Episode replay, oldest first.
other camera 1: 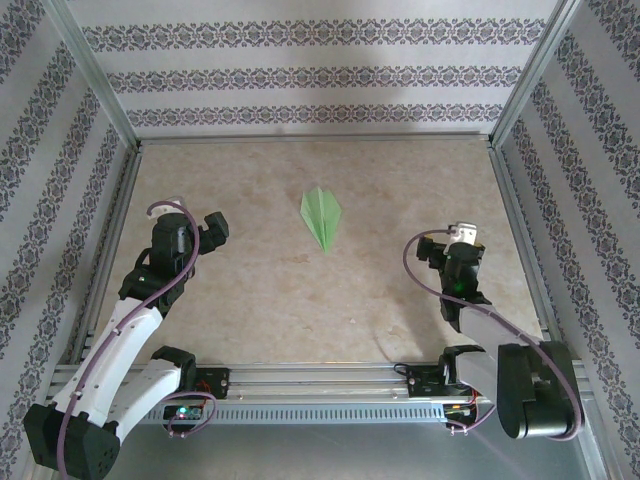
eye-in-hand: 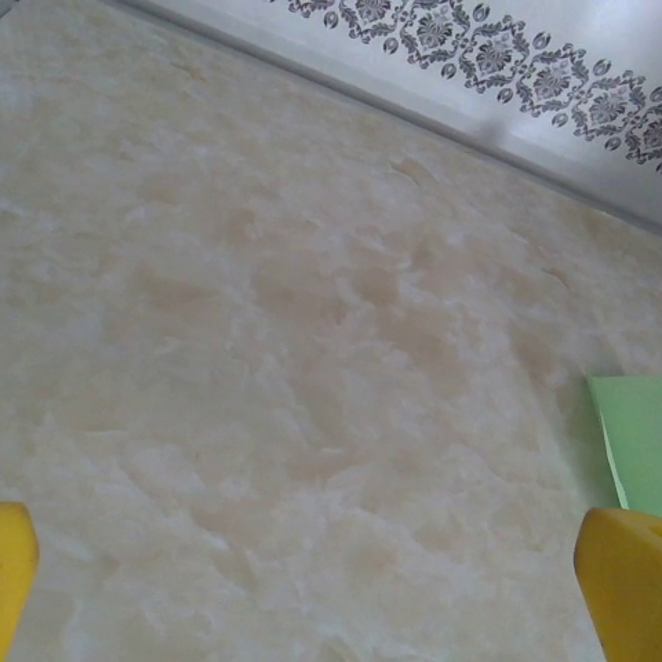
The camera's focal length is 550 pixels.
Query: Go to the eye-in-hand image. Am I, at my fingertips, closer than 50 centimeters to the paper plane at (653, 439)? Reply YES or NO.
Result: YES.
